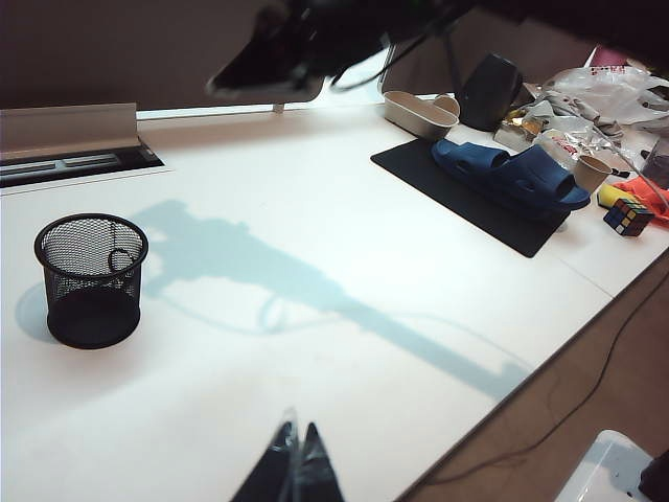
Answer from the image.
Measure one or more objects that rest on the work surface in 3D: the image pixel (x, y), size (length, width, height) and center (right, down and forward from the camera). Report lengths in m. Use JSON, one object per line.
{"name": "black mesh pen holder", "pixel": [91, 263], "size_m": [0.086, 0.083, 0.095], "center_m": [-0.229, 0.031, 0.461]}

